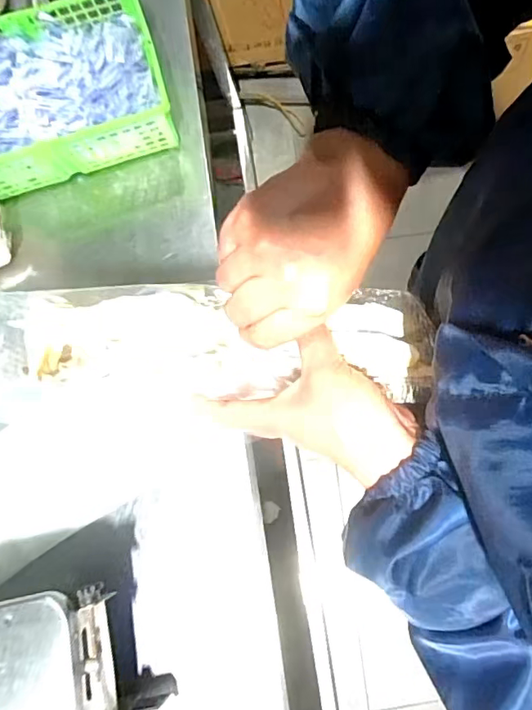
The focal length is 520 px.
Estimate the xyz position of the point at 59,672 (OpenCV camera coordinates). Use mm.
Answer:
(-171, 275, 512)

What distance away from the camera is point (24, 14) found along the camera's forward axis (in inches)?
29.21

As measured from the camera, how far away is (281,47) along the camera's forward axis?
4.471ft

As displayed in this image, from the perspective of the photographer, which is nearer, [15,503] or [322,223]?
[322,223]

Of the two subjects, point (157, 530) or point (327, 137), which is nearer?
point (327, 137)

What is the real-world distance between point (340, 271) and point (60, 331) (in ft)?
0.778

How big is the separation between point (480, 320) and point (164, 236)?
2.001ft

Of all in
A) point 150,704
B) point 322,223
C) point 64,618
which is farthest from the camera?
point 150,704

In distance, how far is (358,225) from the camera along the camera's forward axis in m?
0.281

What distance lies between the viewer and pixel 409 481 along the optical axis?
287 millimetres

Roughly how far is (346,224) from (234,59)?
1.321m

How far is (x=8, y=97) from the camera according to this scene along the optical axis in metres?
0.768

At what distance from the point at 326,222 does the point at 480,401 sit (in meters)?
0.131

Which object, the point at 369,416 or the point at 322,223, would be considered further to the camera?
the point at 369,416

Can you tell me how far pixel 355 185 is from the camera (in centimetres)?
27.9

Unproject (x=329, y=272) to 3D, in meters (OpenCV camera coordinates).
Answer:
(0.038, -0.046, 0.274)

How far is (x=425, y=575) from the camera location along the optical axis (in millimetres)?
269

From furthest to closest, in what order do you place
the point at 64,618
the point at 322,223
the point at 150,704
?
the point at 150,704
the point at 64,618
the point at 322,223

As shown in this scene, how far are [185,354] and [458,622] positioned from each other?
0.247 metres

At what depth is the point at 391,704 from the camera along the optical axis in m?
1.311

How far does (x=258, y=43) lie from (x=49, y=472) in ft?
3.892

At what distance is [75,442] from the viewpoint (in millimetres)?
719

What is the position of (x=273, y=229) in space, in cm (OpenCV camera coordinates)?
(0.8, -6.9, 27.6)
